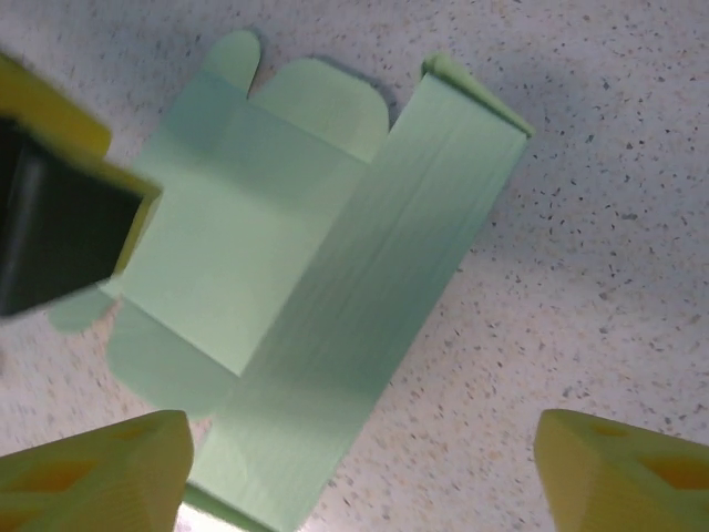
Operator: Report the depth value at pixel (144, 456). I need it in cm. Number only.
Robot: 7.6
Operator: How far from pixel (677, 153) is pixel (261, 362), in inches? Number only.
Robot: 9.3
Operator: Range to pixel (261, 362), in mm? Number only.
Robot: 132
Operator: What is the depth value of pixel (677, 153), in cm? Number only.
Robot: 22.6
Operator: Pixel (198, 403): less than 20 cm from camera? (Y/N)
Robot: N
